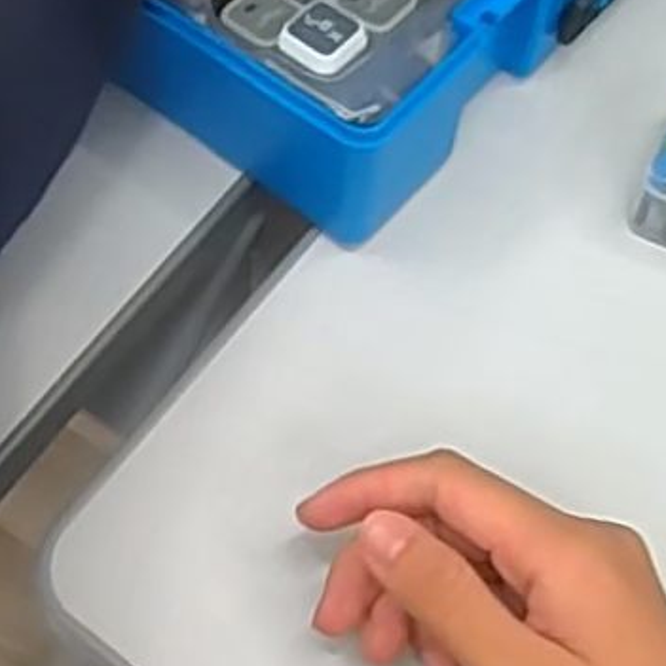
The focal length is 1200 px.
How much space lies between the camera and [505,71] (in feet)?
1.525

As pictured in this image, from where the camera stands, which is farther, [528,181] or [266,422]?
[528,181]

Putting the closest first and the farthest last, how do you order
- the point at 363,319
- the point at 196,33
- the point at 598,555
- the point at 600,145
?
the point at 598,555 → the point at 196,33 → the point at 363,319 → the point at 600,145

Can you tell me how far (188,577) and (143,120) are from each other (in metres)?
0.177

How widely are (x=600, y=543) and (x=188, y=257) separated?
18.4 cm

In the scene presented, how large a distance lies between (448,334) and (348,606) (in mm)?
115

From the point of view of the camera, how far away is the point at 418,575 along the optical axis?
0.317 metres

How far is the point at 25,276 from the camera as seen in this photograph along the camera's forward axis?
421 millimetres

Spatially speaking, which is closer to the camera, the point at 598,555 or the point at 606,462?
the point at 598,555

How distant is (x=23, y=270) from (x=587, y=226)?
0.208 metres

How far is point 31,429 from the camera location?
1.293ft

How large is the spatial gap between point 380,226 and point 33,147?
0.135 metres

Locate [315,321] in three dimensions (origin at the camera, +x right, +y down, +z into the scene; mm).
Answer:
(-6, -4, 417)

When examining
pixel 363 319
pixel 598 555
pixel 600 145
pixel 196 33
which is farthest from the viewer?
pixel 600 145

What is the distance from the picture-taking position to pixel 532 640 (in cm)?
30.6

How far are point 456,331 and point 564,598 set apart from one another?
13.4cm

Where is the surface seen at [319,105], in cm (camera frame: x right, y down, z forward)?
(-0.4, -7.3, 37.9)

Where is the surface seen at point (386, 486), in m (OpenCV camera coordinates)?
(0.015, 0.043, 0.340)

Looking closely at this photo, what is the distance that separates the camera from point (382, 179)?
0.411 meters

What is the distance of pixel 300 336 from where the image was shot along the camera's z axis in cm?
41.3

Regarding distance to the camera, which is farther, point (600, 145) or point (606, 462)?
point (600, 145)

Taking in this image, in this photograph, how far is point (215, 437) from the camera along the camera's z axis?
1.292 feet

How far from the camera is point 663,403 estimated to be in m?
0.421
